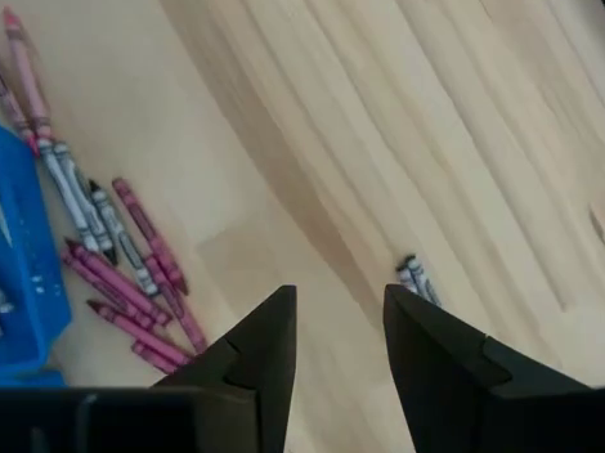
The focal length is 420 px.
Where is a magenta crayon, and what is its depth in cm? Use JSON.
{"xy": [92, 259], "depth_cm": 28.2}
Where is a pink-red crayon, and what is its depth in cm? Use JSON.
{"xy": [162, 252], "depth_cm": 28.6}
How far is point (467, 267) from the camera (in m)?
0.299
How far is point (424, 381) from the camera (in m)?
0.080
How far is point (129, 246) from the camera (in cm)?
28.3
